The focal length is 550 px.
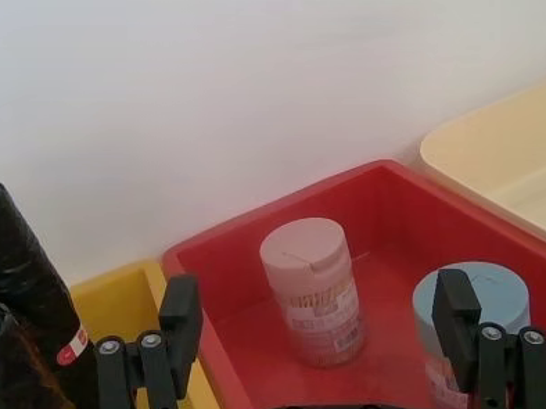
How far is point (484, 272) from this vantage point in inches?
9.62

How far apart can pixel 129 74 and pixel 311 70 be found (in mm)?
122

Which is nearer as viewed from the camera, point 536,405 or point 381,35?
point 536,405

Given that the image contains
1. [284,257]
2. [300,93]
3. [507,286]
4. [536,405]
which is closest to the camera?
[536,405]

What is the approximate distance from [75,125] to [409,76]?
24.0 centimetres

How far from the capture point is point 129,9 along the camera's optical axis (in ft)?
1.051

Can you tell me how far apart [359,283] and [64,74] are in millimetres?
239

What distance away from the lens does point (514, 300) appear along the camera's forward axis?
22.4cm

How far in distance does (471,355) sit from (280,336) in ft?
0.774

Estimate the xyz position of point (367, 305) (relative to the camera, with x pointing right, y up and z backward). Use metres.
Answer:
(0.067, -0.072, -0.379)

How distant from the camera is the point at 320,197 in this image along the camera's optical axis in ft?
1.310

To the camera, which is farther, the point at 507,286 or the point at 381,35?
the point at 381,35

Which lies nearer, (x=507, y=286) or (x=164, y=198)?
(x=507, y=286)

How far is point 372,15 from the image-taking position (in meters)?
0.387

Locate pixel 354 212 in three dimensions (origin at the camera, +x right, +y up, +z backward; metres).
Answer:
(0.062, -0.007, -0.414)

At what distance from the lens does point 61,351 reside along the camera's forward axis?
0.287 meters

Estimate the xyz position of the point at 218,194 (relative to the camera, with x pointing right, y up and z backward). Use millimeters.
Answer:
(-37, 6, -375)

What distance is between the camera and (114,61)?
324 millimetres

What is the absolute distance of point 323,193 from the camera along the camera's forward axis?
40.0cm

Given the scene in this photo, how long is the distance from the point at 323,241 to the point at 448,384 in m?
0.107

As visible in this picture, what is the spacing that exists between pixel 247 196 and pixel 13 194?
0.480 ft

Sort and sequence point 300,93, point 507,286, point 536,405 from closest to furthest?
point 536,405 → point 507,286 → point 300,93

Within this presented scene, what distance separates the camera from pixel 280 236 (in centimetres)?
33.1
